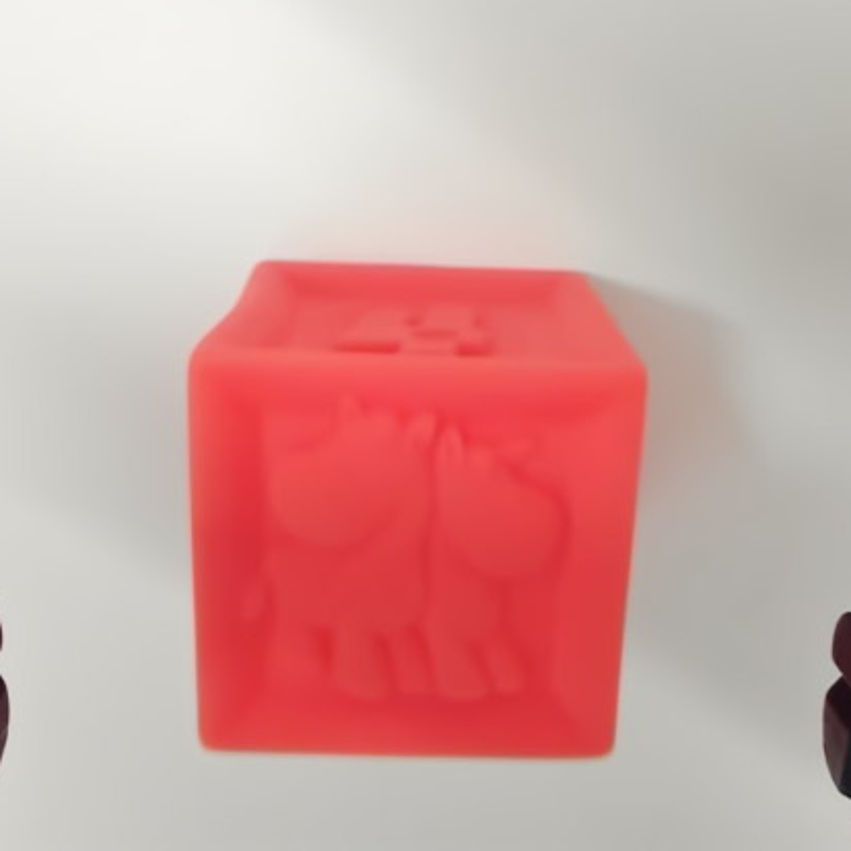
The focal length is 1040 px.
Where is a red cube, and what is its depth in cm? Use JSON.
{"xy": [417, 433], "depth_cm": 12.4}
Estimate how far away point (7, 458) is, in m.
0.18
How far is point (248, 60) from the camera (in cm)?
16.5
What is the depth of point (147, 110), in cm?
16.7
